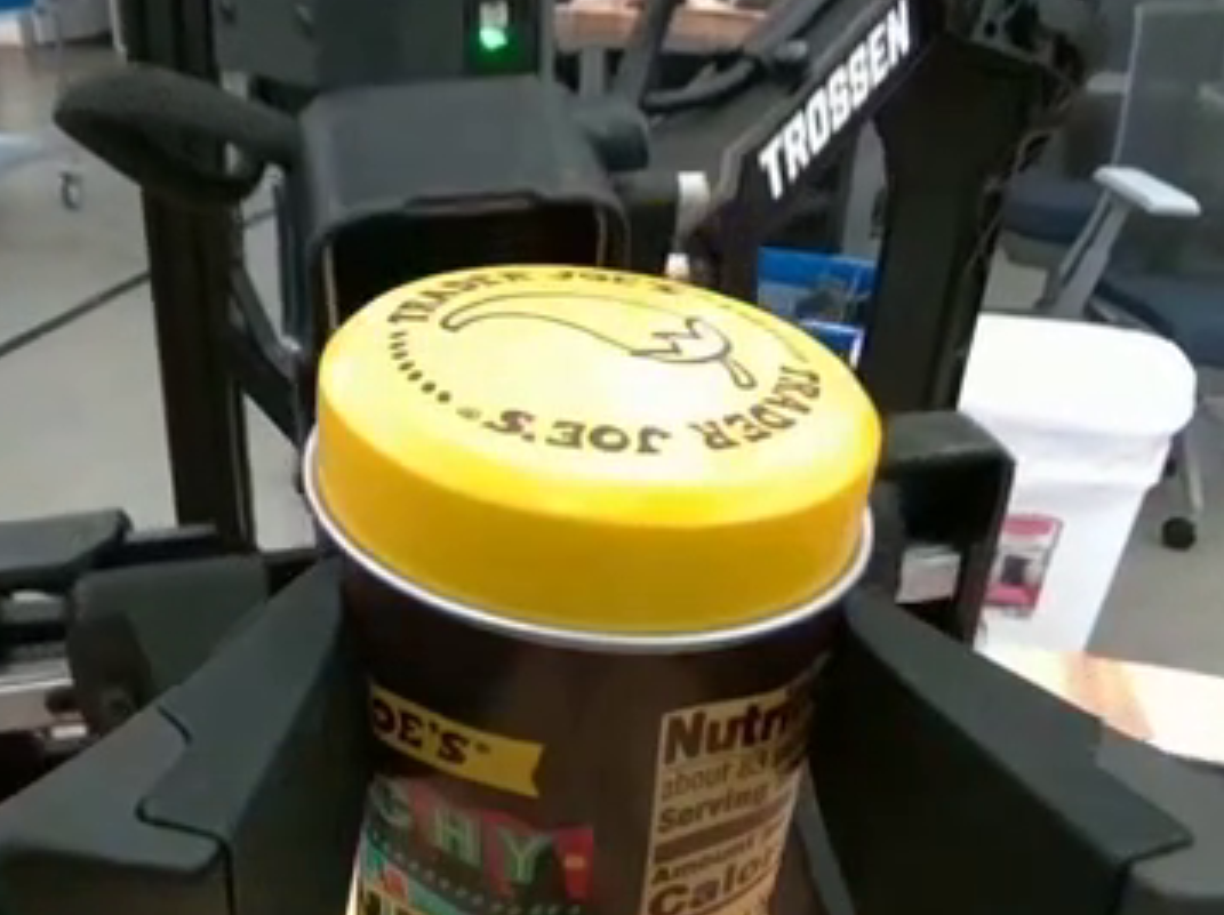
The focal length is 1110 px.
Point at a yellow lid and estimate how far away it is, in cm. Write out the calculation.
Pixel: (601, 440)
Endpoints: (319, 428), (872, 474)
Size in pixels = √((872 - 319)² + (474 - 428)²) = 555 px
Real size ≈ 4.2 cm
Depth = focal length × real size / size in pixels = 1110 × 4.2 / 555 = 8.4 cm
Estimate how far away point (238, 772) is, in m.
0.066
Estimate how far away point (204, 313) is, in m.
0.578
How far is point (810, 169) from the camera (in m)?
0.351
